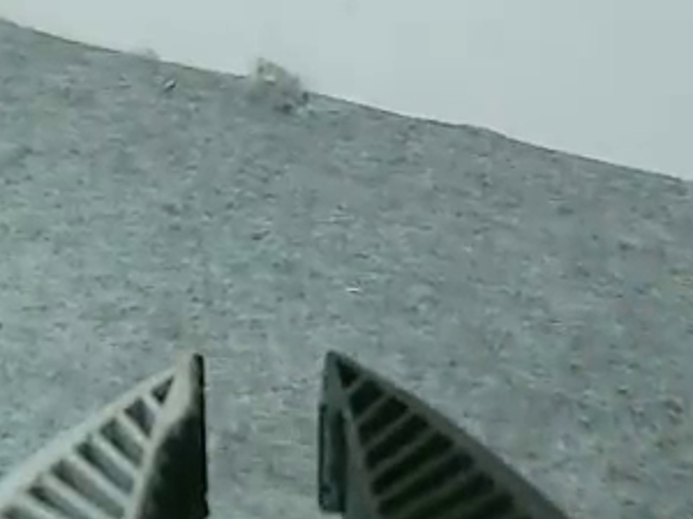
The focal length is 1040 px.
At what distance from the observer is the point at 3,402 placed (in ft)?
0.954

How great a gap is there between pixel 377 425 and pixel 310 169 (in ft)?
0.933

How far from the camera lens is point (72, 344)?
311 mm

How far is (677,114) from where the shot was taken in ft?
1.407

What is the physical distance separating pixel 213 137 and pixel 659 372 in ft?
0.624

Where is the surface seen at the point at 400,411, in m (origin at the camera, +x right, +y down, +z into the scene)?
(0.006, 0.018, 0.123)

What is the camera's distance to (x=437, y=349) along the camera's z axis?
324 mm

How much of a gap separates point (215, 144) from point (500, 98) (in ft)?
0.412

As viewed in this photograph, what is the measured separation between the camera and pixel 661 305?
35.4 cm

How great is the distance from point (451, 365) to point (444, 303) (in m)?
0.030

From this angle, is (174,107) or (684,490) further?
(174,107)

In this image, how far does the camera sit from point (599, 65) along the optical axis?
42.7 centimetres

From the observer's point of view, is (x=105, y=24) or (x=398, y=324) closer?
(x=398, y=324)

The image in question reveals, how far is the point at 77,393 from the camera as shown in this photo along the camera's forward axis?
11.62 inches

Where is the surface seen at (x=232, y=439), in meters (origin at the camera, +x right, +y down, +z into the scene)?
(-0.032, 0.050, 0.289)

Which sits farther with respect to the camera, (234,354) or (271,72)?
(271,72)

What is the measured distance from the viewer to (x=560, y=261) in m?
0.367

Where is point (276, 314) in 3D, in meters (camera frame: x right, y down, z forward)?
(-0.022, 0.018, 0.330)

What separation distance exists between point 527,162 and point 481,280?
0.276 feet

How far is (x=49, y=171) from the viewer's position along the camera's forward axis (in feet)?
1.243

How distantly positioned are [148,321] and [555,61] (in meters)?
0.210
